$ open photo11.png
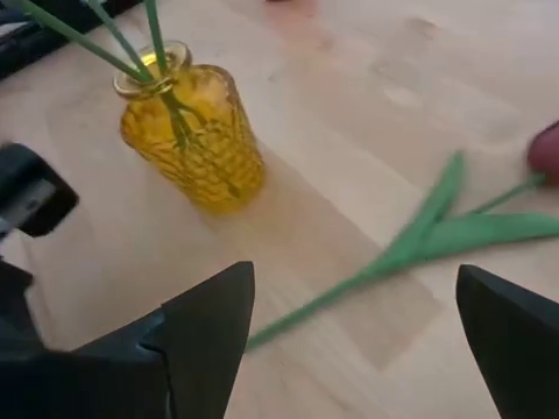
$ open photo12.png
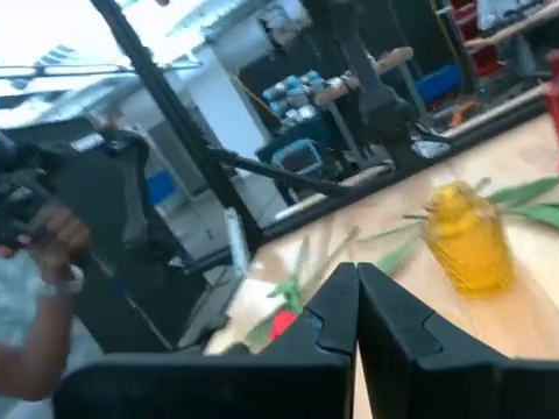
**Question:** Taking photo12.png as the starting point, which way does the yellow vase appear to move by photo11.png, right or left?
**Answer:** left

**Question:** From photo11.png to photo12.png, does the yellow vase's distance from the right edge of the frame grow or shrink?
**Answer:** shrink

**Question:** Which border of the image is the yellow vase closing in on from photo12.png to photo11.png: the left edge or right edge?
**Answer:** left edge

